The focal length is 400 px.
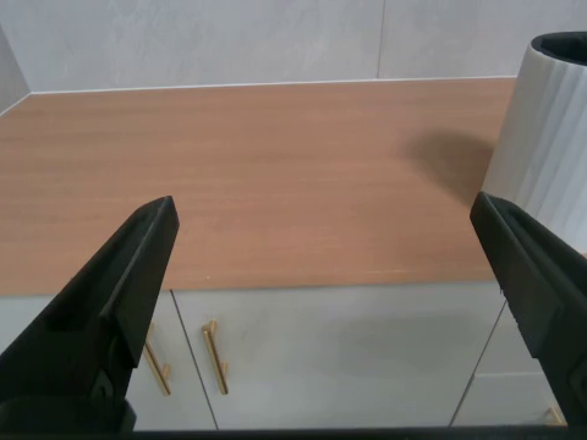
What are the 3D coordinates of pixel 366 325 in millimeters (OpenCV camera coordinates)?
(84, 121, 449)

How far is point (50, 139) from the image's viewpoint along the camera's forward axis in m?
0.653

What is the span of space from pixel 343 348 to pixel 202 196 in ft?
0.845

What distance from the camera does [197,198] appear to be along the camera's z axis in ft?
1.619

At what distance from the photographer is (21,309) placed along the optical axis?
1.433 ft

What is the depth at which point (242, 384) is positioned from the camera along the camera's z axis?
54.5 centimetres

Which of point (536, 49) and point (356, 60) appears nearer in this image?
point (536, 49)

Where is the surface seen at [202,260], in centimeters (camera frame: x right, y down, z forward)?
(-9.2, 4.1, 40.1)

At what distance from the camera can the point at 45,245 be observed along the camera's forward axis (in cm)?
43.4

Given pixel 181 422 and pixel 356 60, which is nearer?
pixel 181 422

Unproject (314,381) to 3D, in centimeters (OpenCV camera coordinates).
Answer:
(3.0, 22.3, 54.1)

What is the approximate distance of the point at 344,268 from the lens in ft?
1.265

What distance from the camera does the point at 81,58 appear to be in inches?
31.87

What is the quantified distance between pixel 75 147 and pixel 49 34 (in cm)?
33.0

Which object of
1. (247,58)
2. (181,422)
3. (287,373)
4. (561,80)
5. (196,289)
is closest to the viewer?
(561,80)

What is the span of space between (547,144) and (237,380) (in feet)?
1.511

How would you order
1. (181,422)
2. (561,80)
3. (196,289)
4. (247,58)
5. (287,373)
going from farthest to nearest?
1. (247,58)
2. (181,422)
3. (287,373)
4. (196,289)
5. (561,80)

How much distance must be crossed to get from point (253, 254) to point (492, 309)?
0.887 feet

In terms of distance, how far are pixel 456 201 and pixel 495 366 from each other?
23.3 cm

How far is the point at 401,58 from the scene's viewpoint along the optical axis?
31.81 inches

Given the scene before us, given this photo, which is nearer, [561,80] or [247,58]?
[561,80]

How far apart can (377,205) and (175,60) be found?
0.573m

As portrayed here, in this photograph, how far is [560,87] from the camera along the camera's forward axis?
1.066ft
